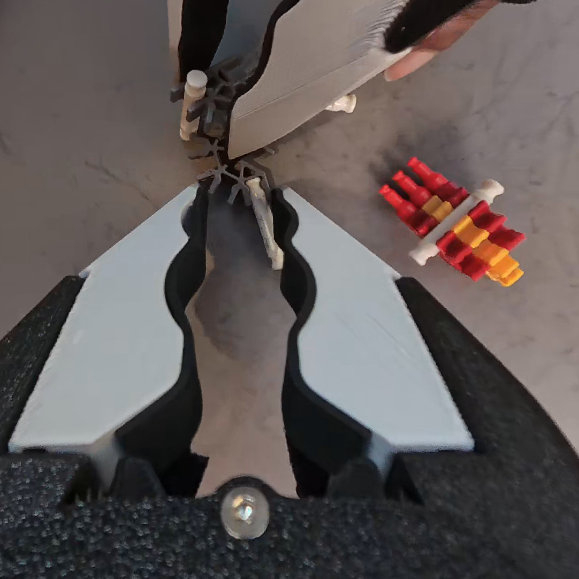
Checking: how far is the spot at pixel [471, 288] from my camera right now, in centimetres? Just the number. 15.9
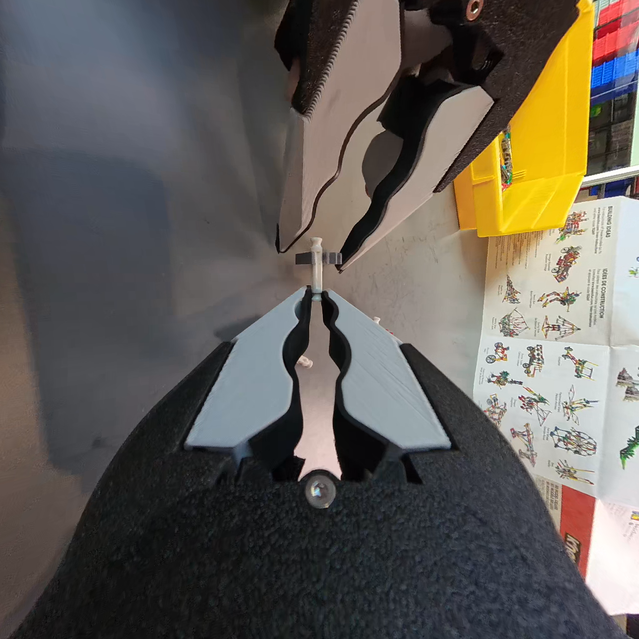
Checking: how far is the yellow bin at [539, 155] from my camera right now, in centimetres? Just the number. 45.7
